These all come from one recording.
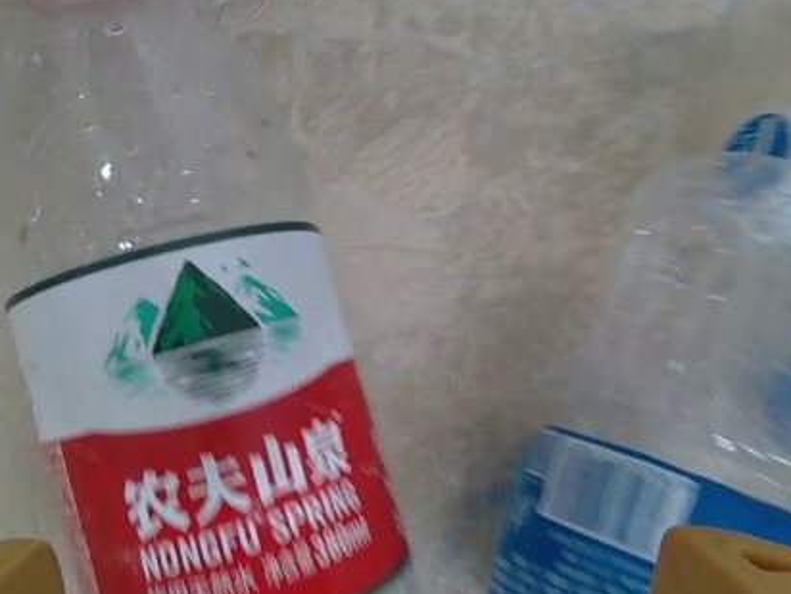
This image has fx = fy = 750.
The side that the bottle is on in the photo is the left.
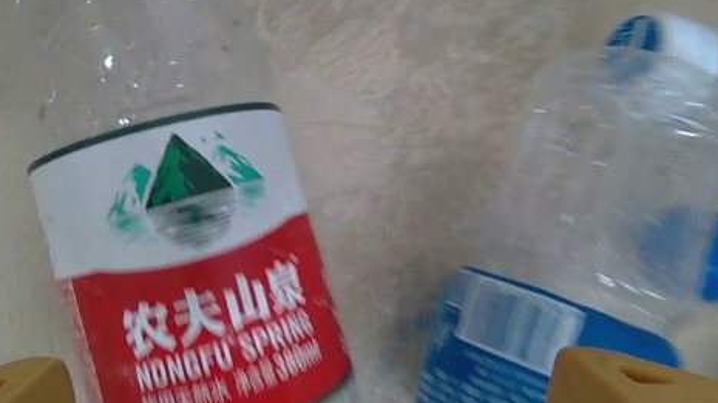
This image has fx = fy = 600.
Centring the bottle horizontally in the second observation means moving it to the right.
